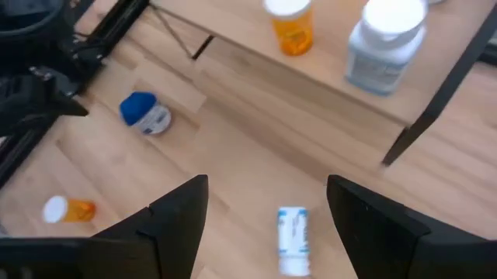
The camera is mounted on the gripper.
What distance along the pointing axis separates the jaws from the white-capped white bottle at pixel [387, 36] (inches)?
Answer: 3.6 in
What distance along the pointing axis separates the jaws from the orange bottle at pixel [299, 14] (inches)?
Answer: 6.0 in
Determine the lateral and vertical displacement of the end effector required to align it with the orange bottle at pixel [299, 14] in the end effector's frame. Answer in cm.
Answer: 3.6 cm to the right, then 8.3 cm up
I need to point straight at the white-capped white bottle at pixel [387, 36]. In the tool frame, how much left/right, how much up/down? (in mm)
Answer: 87 mm to the right, then 63 mm up
